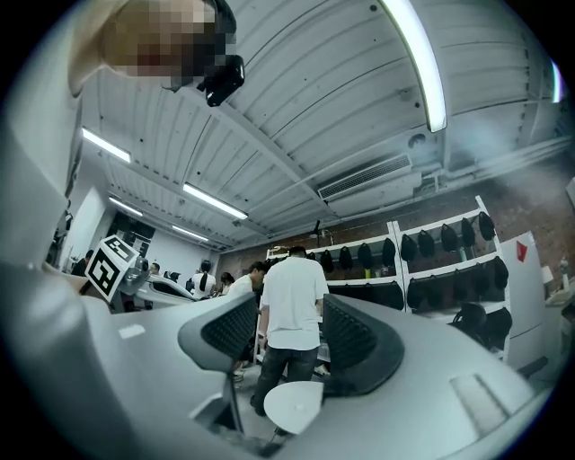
the point at <331, 222> to the point at <216, 135> depth separation:
0.94 meters.
the point at <273, 217> to the point at <286, 145> depth separation:
1.73 meters.
estimated depth of the point at <255, 137>:
1.26 meters.
depth to the point at <278, 129>:
1.37 meters.
measured distance the point at <331, 222> to the point at <216, 135>:
2.26 meters.
line length the point at <255, 137> to the point at <286, 145>:
0.44 meters.
